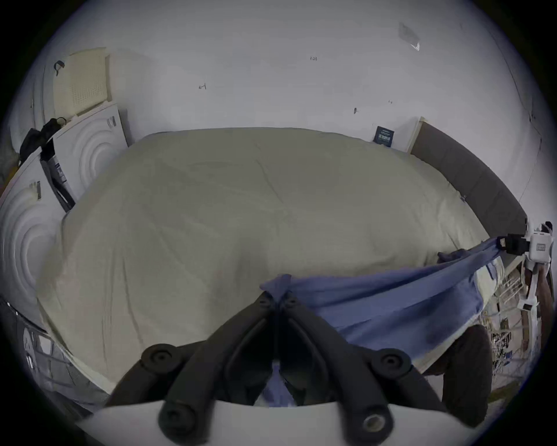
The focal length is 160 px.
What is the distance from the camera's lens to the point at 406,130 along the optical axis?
90.2cm

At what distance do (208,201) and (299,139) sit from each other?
0.558 m

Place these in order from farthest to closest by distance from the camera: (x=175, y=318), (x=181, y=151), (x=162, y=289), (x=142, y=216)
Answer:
(x=181, y=151) > (x=142, y=216) > (x=162, y=289) > (x=175, y=318)

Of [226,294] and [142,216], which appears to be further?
[142,216]

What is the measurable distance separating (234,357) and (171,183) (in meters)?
0.473

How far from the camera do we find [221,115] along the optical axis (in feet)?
2.697

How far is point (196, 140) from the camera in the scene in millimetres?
643

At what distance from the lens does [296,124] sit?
2.978 ft

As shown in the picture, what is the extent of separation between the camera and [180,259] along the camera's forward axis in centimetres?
25.2

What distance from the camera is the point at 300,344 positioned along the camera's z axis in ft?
0.223

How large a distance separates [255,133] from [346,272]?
0.753 m

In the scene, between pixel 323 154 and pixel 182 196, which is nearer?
pixel 182 196

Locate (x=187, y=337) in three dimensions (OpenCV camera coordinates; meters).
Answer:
(-0.129, 0.160, 0.173)

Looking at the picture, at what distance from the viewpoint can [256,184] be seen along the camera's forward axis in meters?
0.410

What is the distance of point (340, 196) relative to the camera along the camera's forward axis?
41.1 centimetres

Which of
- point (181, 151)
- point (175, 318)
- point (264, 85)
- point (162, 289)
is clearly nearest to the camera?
point (175, 318)

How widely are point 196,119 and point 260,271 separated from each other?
104.1 centimetres

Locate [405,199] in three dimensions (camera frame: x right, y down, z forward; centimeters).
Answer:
(43.9, -8.5, 45.8)

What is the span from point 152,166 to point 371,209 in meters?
0.733

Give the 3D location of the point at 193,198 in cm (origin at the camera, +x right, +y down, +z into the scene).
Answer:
(-20.5, -6.1, 35.6)

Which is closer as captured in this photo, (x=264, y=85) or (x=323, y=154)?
(x=323, y=154)

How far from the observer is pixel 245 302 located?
0.220 meters

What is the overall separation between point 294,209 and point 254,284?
0.606ft
